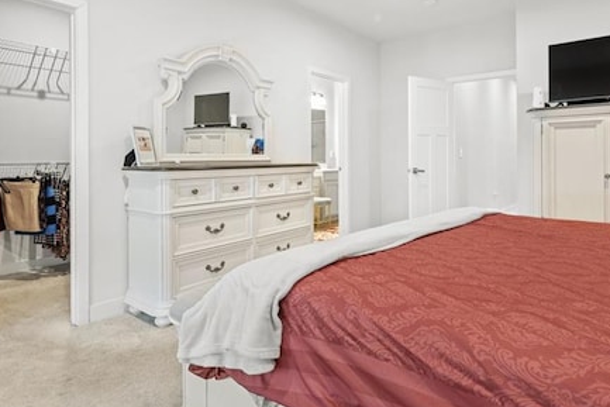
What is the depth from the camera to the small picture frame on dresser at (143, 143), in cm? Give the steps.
Edges: (141, 126), (147, 164)
Real size across the line of sight ≈ 25.6 cm
Size in the image = √((147 − 141)² + (164 − 126)²) = 38 px
Focal length ≈ 410 px
Distance from the camera = focal length × real size ÷ size in the image = 410 × 25.6 ÷ 38 = 276.2 cm
